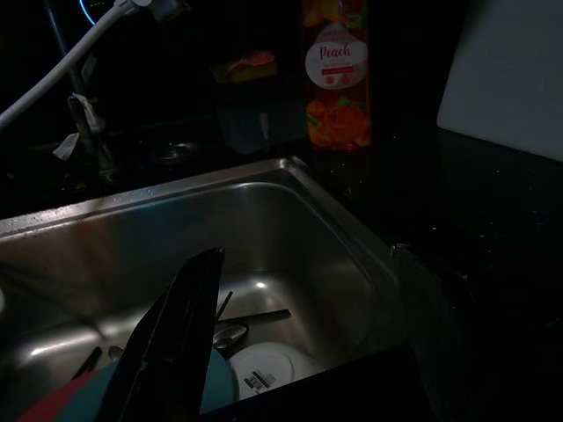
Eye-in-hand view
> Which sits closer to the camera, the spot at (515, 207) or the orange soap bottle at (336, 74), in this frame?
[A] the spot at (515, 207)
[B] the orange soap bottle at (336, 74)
A
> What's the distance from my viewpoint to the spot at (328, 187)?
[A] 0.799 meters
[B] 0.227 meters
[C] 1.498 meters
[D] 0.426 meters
D
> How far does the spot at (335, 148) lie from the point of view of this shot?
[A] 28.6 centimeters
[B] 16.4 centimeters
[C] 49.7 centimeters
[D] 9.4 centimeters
C
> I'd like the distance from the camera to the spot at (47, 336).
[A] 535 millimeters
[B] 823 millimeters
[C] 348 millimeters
A
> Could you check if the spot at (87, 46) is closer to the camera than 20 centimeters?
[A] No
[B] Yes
A
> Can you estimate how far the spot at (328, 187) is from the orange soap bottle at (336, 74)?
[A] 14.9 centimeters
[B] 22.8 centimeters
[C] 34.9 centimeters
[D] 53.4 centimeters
A
